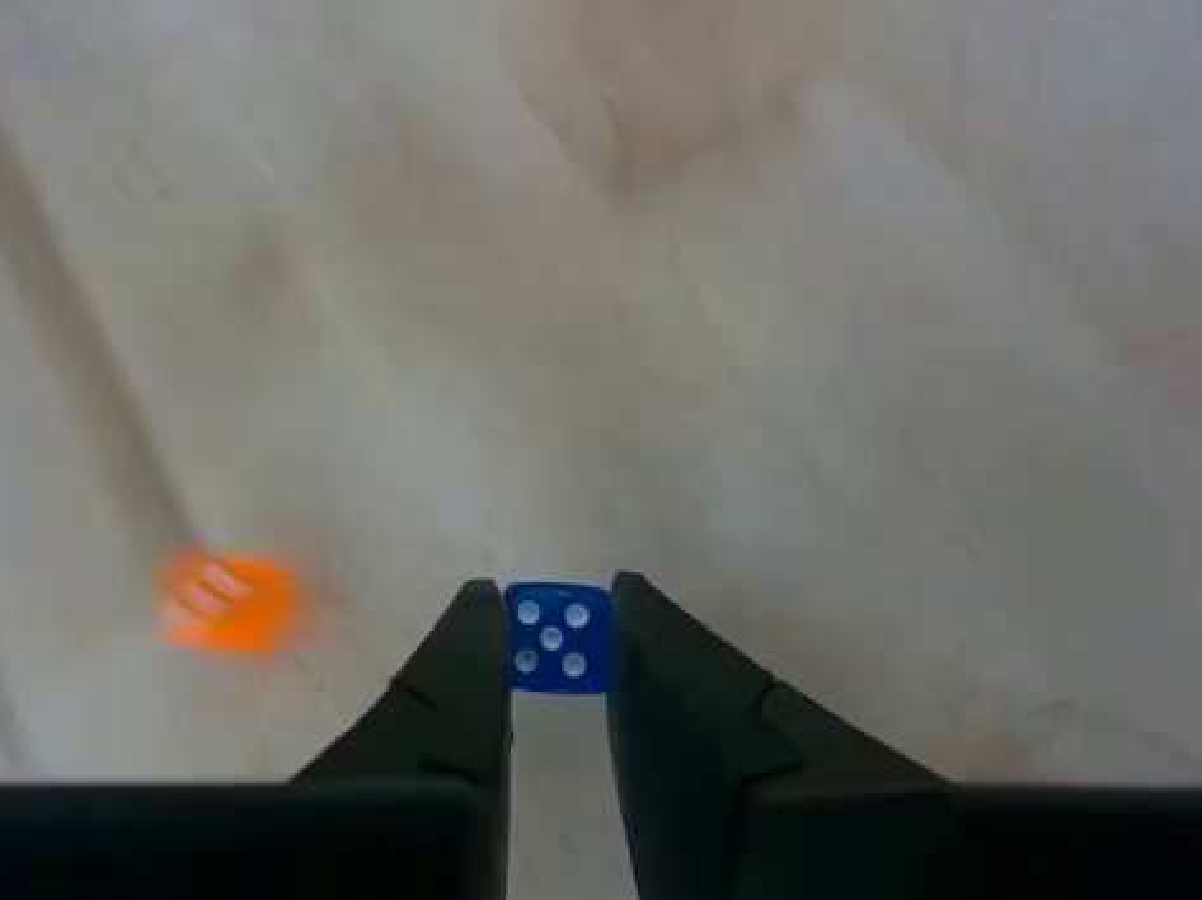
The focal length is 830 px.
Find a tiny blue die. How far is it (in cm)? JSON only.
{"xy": [560, 611], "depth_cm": 10.3}
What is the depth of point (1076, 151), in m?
0.122
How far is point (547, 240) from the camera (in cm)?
13.7
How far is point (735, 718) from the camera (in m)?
0.068
